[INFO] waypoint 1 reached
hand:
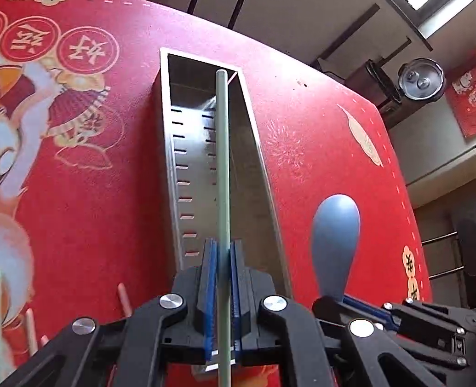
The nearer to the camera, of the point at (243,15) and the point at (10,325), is the point at (10,325).
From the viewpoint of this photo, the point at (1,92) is 0.177 m away.
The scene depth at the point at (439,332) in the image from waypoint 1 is 0.138 m.
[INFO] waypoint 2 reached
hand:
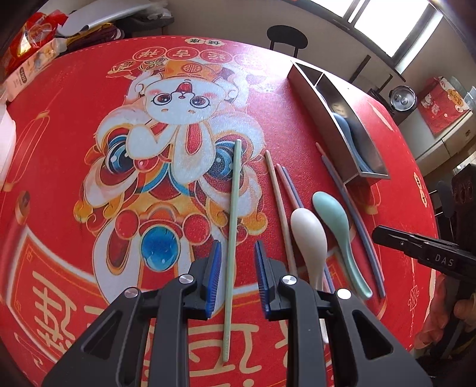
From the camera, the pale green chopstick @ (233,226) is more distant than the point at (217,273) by 0.069 m.
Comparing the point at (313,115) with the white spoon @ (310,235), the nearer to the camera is the white spoon @ (310,235).
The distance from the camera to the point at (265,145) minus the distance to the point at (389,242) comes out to 0.081 m.
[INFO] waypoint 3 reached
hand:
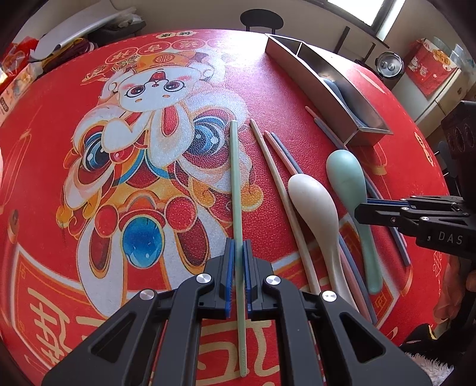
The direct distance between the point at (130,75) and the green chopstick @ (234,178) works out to 0.243 m.
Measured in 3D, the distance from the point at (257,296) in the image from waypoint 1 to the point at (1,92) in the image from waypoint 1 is 0.266 m.
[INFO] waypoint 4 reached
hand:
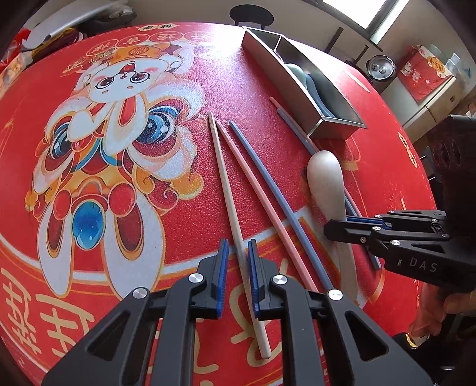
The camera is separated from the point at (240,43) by 0.278 m.
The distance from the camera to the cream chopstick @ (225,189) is 0.145 m.
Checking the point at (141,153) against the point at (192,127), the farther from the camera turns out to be the point at (192,127).
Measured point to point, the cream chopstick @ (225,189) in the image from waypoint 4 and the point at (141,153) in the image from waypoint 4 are 0.081 m apart.
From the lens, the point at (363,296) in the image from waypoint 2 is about 0.157 m away.
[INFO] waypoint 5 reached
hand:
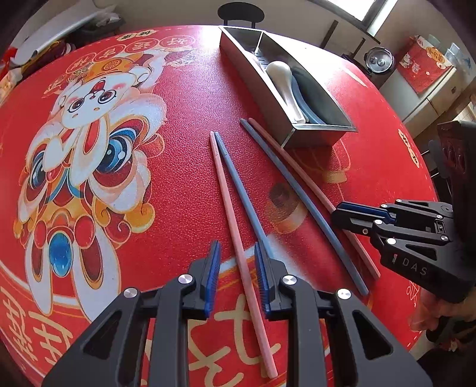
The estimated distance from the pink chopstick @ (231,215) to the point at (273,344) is 0.111 m.
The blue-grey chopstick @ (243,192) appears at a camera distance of 0.148 m.
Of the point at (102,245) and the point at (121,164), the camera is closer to the point at (102,245).
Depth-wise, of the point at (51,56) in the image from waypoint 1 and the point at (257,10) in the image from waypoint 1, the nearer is the point at (51,56) in the image from waypoint 1.
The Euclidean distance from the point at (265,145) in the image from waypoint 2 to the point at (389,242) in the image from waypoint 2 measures 0.183 m.
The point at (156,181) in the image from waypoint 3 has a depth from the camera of 0.141 m.
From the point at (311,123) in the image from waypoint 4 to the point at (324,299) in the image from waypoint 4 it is 0.177 m.
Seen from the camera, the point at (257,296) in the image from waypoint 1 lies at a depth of 0.088 m.
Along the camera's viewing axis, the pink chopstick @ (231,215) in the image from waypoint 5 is 0.139 m out.
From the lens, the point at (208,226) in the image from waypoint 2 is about 0.161 m away.
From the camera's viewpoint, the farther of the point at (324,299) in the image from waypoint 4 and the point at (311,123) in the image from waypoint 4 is the point at (311,123) in the image from waypoint 4.
